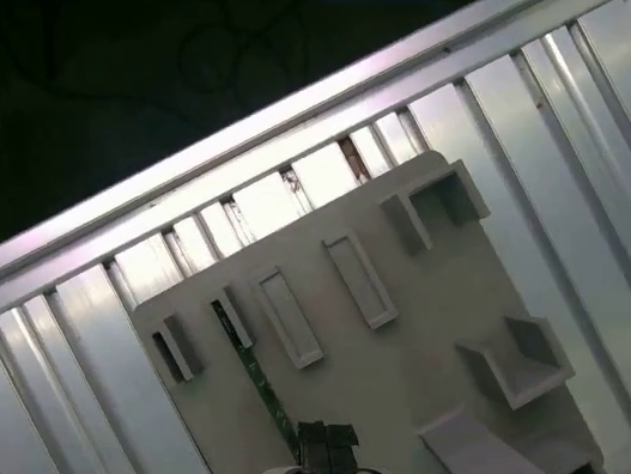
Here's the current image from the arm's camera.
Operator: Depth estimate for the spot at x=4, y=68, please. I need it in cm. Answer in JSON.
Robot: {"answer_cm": 110.0}
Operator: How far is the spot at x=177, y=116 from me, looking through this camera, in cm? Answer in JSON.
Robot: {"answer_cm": 111.4}
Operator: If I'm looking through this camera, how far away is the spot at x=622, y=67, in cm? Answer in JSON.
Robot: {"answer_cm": 30.5}
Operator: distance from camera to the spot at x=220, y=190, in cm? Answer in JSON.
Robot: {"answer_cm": 28.4}
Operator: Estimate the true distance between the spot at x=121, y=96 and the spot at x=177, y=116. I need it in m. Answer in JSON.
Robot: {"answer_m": 0.142}
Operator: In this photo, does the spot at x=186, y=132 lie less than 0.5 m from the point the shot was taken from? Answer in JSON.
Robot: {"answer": false}
